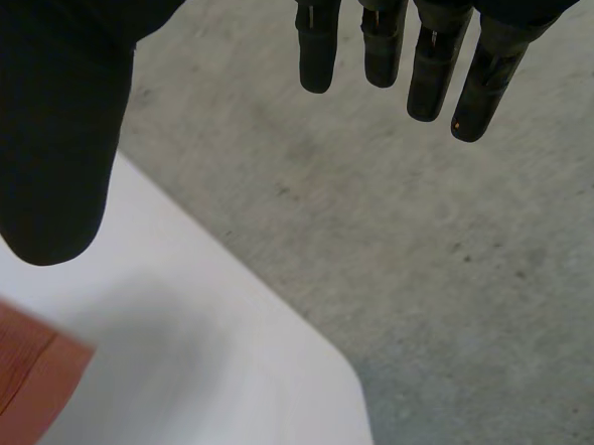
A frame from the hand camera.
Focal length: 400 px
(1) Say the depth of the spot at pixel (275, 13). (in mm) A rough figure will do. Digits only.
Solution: 532
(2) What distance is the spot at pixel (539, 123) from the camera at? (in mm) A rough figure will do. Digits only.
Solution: 497
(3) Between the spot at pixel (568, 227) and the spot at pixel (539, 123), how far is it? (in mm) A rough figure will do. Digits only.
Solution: 150
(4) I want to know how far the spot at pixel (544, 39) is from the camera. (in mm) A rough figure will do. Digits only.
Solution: 466
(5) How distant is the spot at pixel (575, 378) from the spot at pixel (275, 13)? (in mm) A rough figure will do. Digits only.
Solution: 696
